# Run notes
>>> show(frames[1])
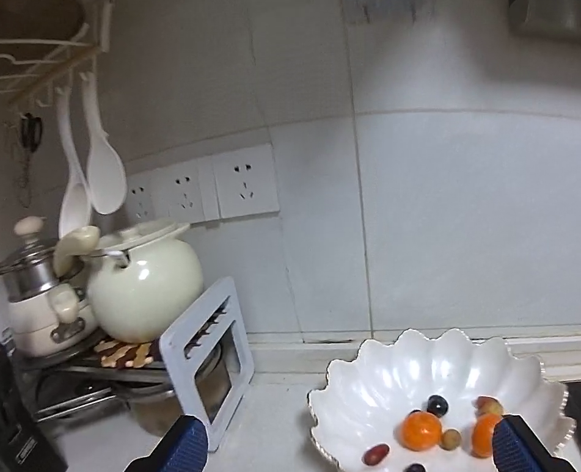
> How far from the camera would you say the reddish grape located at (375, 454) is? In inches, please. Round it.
Close to 13 inches.
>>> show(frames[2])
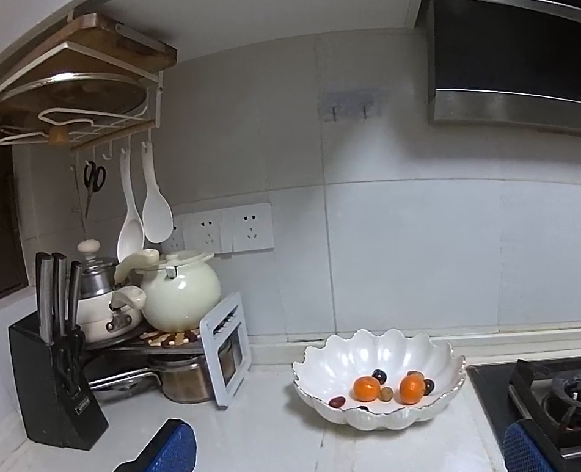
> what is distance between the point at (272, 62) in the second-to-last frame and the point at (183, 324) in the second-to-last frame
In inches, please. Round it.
About 13 inches, straight-line.
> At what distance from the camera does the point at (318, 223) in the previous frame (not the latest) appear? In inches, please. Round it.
It's 19 inches away.
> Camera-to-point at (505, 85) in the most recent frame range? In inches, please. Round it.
Looks like 19 inches.
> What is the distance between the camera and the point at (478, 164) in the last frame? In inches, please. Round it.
25 inches, roughly.
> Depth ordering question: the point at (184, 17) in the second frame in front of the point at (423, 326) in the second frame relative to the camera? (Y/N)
Y.
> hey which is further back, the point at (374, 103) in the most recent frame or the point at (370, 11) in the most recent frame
the point at (374, 103) in the most recent frame
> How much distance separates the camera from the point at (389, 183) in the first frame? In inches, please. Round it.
The point at (389, 183) in the first frame sits about 18 inches away.
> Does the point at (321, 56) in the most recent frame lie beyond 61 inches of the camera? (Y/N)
N.
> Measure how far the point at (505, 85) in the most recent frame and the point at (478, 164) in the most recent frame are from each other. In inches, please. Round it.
I get 7 inches.
